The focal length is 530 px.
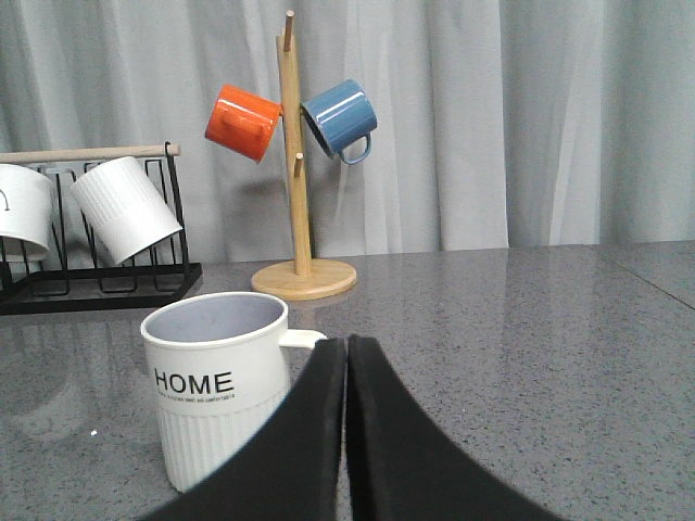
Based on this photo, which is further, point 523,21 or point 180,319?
point 523,21

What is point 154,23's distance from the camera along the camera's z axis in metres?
0.730

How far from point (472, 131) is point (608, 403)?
1.462ft

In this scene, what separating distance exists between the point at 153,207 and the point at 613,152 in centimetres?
61.5

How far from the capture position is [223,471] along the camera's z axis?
0.222 feet

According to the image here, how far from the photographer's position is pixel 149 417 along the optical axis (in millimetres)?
393

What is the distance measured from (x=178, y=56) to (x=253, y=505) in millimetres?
774

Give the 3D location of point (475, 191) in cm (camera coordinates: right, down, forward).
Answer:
(18.6, -8.0, 75.9)

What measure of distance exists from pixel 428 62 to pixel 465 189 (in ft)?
0.593

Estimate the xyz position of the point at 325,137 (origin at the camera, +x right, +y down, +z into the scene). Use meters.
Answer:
(-0.022, -0.129, 0.624)

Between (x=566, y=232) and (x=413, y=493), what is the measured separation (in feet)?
2.541

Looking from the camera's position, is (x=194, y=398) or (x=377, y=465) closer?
(x=377, y=465)

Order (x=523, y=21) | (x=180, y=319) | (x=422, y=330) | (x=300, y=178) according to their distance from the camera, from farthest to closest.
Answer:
(x=523, y=21), (x=300, y=178), (x=422, y=330), (x=180, y=319)

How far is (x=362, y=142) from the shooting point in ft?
2.341

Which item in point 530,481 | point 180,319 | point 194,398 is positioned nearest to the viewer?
point 194,398

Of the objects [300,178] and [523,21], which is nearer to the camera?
[300,178]

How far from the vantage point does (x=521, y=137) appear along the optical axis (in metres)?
0.747

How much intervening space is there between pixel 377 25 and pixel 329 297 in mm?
369

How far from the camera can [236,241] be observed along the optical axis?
79.4cm

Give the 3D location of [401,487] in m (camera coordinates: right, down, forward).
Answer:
(0.006, 0.027, 0.061)

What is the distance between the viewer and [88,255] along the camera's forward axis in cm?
74.5

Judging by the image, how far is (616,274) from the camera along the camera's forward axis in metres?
0.649

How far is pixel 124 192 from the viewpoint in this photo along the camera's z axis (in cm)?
57.9
